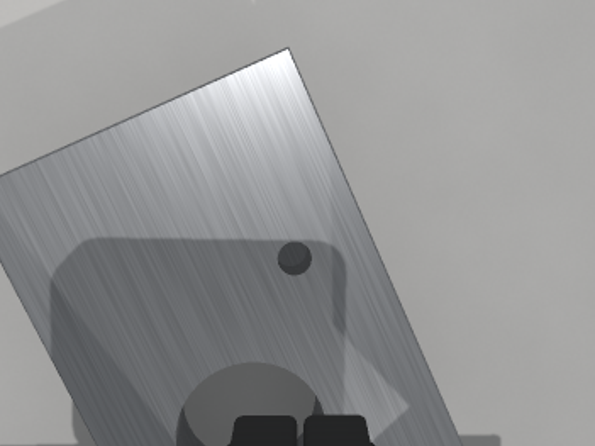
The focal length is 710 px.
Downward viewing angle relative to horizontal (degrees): 81
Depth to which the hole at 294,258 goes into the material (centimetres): 1.0
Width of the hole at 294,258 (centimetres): 0.7
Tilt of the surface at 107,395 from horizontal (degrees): 0
